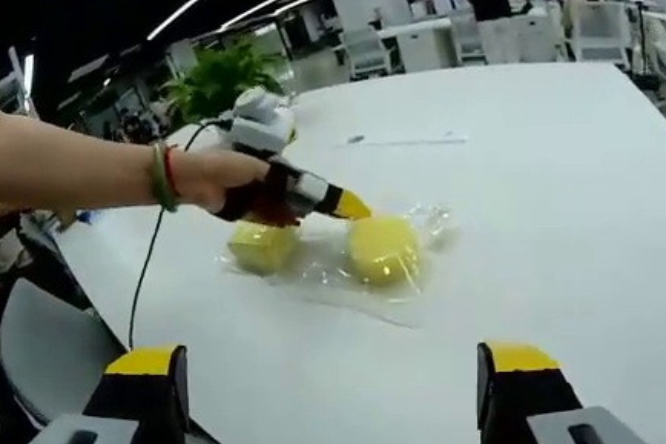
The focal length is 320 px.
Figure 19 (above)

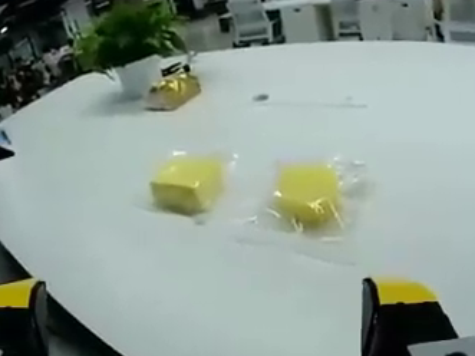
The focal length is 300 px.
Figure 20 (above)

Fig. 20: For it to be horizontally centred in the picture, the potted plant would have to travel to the right.
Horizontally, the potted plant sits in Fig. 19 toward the left.
